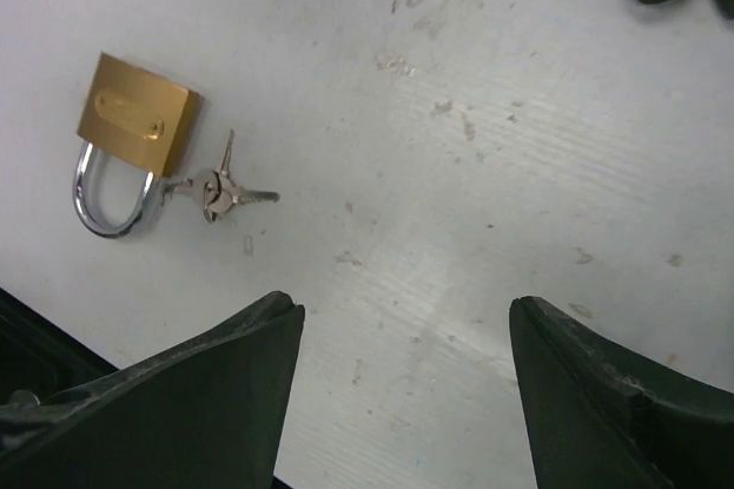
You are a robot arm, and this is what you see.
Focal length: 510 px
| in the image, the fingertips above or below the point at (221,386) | above |
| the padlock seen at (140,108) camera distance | 28 centimetres |
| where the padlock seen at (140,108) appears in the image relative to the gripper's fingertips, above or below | above |
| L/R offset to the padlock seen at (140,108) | 15 centimetres to the left |
